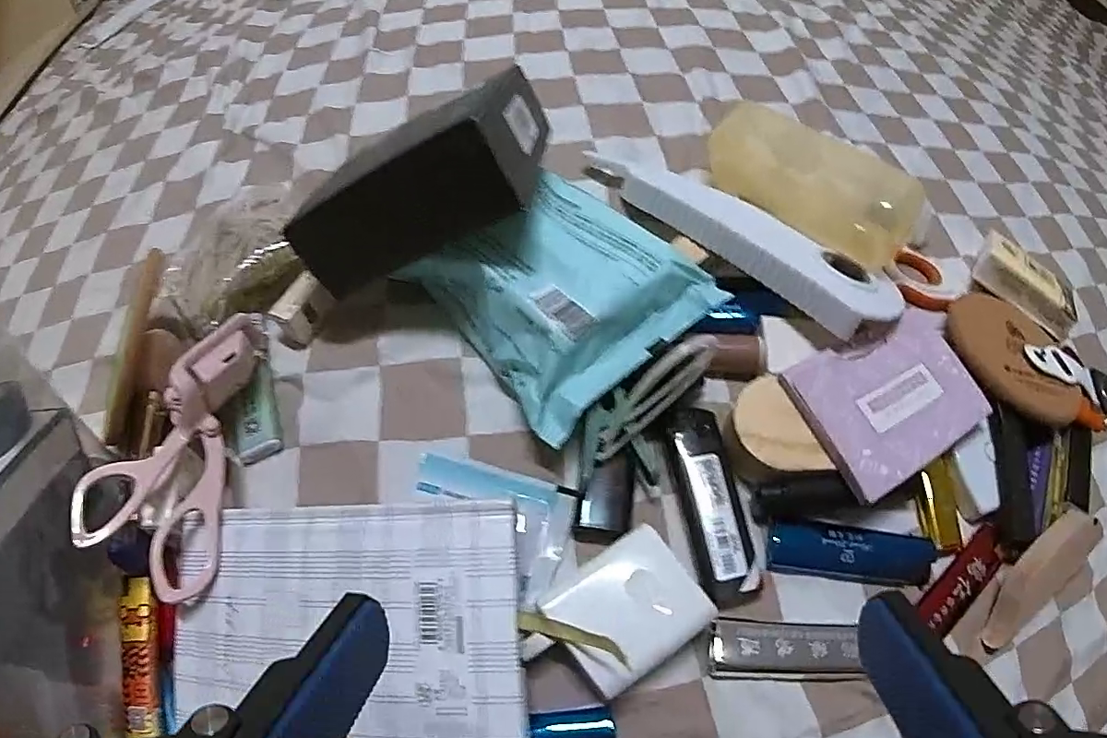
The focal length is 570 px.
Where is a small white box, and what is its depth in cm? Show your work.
Pixel: (636, 599)
Edges: (584, 565), (663, 663)
Apparent size = sqrt((663 - 584)^2 + (663 - 565)^2) = 126 px
Physical size: about 4.3 cm
Distance = focal length * physical size / apparent size = 570 * 4.3 / 126 = 19.5 cm
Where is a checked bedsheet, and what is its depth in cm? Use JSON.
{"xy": [719, 17], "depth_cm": 39.0}
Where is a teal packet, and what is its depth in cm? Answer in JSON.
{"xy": [571, 303], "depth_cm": 21.3}
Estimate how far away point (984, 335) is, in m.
0.252
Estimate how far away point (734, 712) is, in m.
0.192
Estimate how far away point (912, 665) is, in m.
0.083
